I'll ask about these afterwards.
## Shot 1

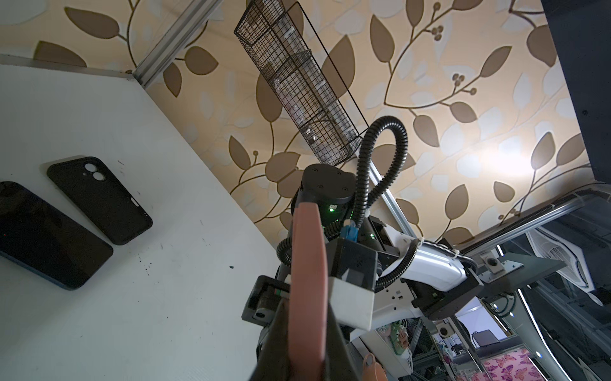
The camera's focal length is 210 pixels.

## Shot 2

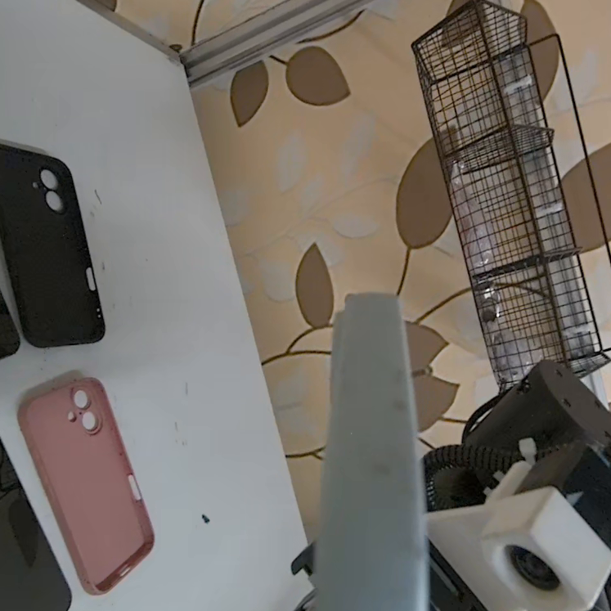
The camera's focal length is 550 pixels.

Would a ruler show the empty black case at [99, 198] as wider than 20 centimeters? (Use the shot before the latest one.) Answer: no
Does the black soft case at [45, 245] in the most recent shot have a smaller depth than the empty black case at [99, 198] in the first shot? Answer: no
